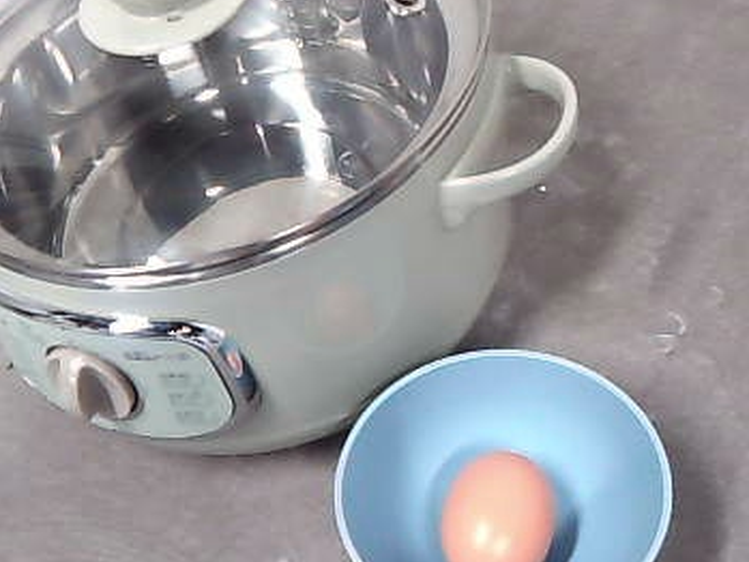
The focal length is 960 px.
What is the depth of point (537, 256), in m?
0.48
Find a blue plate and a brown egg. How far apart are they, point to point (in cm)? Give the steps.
Blue plate: pixel (389, 472), depth ≈ 39.5 cm
Brown egg: pixel (498, 520), depth ≈ 36.8 cm
Gap in the image plane ≈ 4.2 cm
Depth gap = 39.5 - 36.8 = 2.7 cm
Straight-line distance = √(gap in the image plane² + depth gap²) = √(4.2² + 2.7²) = 5.0 cm
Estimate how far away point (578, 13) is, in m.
0.57
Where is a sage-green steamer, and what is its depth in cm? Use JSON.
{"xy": [226, 213], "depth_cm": 51.8}
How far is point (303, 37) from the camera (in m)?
0.46
